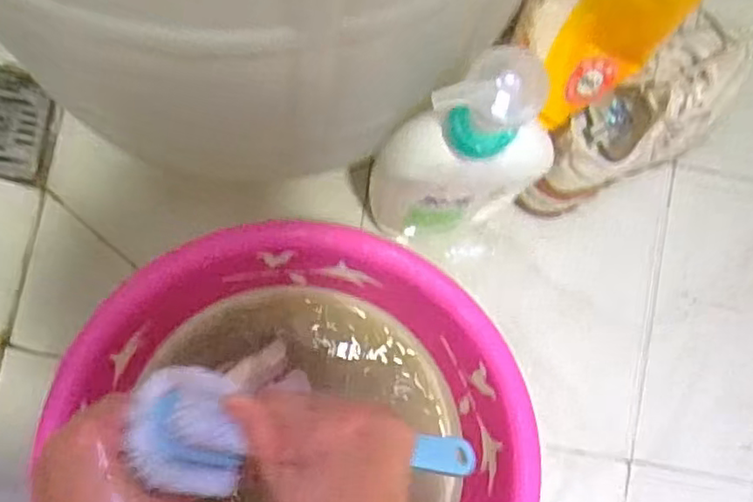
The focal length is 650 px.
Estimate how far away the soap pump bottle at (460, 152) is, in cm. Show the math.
Endpoints: (371, 220), (547, 76)
True size ~ 17.6 cm
Apparent size = sqrt((547 - 371)**2 + (220 - 76)**2) = 227 px
Depth = focal length * true size / apparent size = 650 * 17.6 / 227 = 50.4 cm
